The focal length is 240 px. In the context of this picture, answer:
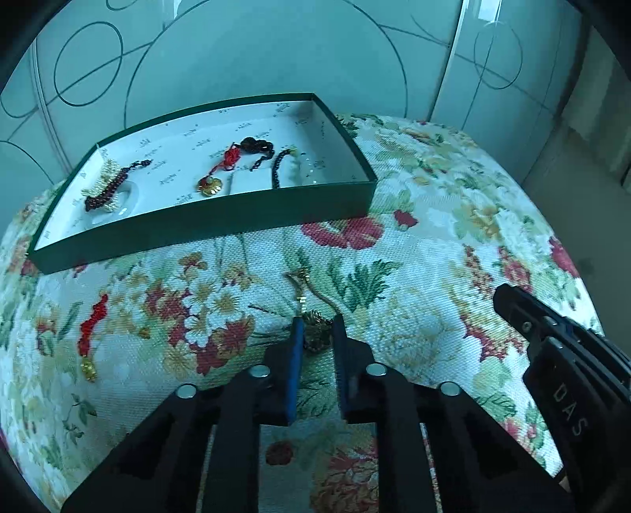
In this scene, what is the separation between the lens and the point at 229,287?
14.3 cm

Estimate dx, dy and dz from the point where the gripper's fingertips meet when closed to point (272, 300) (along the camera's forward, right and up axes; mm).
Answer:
(10, -27, 13)

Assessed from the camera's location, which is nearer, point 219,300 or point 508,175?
point 219,300

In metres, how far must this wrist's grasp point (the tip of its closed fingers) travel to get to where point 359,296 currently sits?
0.034

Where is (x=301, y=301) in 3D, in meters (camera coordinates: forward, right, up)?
(0.142, -0.010, -0.022)

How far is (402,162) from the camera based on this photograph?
0.789 feet

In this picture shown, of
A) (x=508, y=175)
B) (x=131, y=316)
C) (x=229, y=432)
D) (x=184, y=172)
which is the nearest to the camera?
(x=229, y=432)

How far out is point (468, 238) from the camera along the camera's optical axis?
18.5cm

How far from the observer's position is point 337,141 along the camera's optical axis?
21.3 centimetres

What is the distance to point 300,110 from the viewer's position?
27.9 centimetres

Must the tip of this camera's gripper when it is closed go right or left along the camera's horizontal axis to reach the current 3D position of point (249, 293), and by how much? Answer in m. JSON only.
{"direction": "left", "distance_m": 0.042}

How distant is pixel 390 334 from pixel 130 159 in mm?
356

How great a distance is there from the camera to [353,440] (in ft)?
0.321

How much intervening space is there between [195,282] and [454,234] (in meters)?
0.206

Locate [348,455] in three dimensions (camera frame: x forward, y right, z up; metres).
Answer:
(0.093, 0.015, -0.096)

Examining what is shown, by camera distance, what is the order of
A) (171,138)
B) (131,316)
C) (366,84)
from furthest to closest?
(366,84) > (171,138) > (131,316)

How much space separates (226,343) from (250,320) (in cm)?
2.0

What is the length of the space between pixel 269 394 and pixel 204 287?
0.095m

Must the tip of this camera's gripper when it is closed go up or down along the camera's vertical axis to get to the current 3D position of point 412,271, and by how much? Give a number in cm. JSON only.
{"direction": "up", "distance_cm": 3.0}

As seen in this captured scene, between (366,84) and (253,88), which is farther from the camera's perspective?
(366,84)

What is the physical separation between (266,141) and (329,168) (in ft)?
0.245

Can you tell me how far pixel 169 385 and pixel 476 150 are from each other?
1.562 ft

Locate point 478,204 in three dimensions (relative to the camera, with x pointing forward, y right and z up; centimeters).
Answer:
(21.7, 17.5, 6.6)

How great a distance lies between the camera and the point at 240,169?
0.209 meters

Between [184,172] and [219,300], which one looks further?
[184,172]

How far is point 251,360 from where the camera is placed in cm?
11.9

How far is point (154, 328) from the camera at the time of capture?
0.396ft
